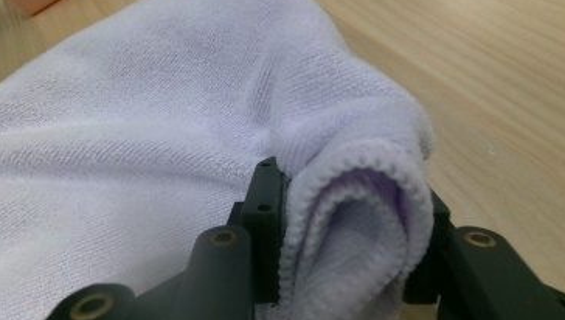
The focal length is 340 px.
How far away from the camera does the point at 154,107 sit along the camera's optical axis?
6.24 inches

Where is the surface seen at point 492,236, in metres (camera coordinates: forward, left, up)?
(0.069, -0.045, -0.016)

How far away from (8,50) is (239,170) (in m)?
0.247

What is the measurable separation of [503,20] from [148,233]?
0.167 meters

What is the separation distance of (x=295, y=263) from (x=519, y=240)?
0.230 ft

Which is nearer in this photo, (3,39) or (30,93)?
(30,93)

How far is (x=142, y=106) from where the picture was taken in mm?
160

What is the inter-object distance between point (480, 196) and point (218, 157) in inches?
3.60

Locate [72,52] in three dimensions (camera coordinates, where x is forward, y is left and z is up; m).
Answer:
(0.173, 0.104, 0.054)

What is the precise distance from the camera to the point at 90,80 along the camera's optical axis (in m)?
0.166

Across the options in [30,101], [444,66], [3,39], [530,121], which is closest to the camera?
[530,121]

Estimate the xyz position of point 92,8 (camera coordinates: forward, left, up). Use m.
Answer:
(0.258, 0.140, 0.112)

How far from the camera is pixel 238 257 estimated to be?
65mm

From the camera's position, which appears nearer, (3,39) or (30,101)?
(30,101)

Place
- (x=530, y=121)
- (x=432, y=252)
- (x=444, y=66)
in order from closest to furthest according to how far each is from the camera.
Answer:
(x=432, y=252) < (x=530, y=121) < (x=444, y=66)

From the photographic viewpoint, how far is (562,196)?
9.9 centimetres

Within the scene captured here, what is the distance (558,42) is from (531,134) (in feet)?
0.151

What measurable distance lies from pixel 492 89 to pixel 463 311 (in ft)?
0.323

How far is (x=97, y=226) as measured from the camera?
0.405ft

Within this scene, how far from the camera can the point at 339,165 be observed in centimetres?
7.1

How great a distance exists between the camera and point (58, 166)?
0.448 feet

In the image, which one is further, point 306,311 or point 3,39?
point 3,39

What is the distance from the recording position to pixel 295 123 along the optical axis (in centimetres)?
10.3
